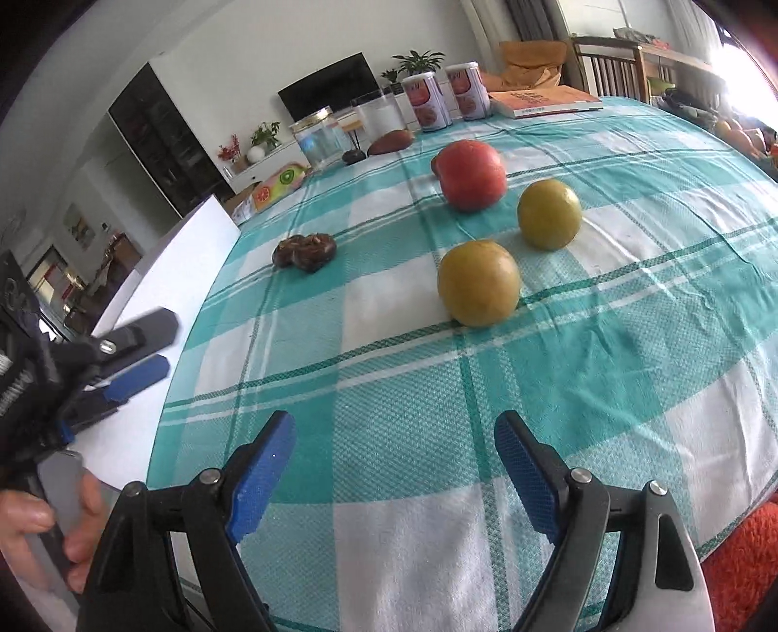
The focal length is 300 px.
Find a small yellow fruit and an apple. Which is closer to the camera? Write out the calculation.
Small yellow fruit: at (479, 279), depth ≈ 14.8 cm
Apple: at (468, 169), depth ≈ 21.1 cm
Depths: 14.8 < 21.1
Answer: small yellow fruit
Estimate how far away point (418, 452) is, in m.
0.141
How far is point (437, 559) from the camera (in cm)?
10.4
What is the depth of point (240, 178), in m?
2.493
